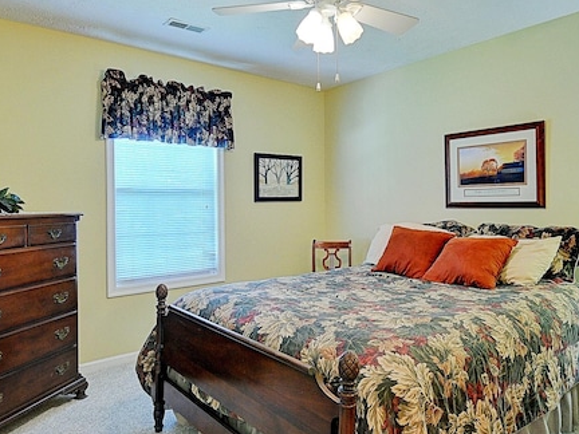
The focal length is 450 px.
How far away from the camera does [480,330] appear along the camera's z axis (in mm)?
1953

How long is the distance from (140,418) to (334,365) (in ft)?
5.54

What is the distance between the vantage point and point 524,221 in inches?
135

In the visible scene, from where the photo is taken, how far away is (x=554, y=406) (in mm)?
2216

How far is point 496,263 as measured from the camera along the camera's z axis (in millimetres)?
2808

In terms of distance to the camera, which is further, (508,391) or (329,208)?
(329,208)

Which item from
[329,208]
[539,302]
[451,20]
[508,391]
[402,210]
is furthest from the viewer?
[329,208]

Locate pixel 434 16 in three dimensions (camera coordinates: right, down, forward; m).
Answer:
(1.01, -1.40, 3.05)

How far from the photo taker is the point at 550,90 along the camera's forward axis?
3.22m

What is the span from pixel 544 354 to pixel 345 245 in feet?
7.77

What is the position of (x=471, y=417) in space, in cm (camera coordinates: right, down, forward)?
(69, 76, 173)

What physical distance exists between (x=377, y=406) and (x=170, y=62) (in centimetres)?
337

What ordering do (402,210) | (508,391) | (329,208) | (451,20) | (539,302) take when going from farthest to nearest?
(329,208), (402,210), (451,20), (539,302), (508,391)

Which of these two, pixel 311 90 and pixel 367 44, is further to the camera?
pixel 311 90

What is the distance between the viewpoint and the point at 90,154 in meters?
3.49

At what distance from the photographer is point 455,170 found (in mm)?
3807

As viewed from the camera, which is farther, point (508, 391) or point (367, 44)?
point (367, 44)

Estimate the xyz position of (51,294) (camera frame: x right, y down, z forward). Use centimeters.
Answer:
(-148, 48, 281)

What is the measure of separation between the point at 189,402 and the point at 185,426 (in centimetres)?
38

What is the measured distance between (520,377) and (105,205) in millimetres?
3057

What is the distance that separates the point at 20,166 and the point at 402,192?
3.20 metres

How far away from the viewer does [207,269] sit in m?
4.24

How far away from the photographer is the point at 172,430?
2619 mm
